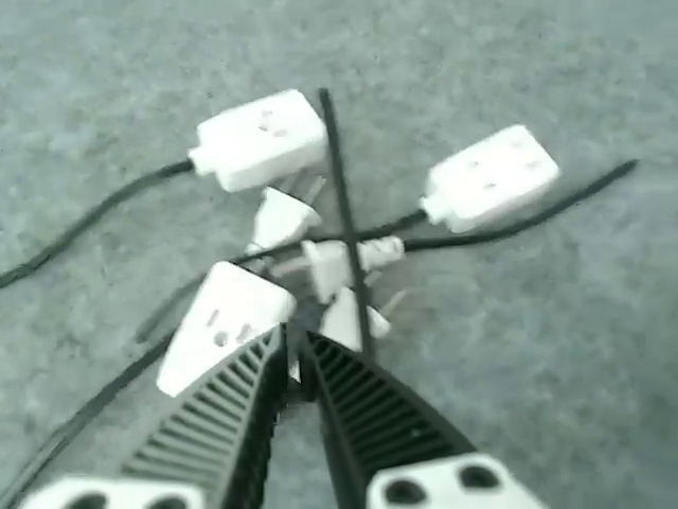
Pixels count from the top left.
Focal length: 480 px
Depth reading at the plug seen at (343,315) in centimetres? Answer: Roughly 15.0 centimeters.
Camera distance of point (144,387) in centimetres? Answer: Roughly 14.8 centimeters.
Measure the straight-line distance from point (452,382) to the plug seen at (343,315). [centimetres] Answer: Roughly 4.4 centimeters.
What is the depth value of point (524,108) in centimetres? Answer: Roughly 17.7 centimeters.
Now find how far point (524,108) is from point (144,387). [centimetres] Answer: Roughly 16.2 centimeters.
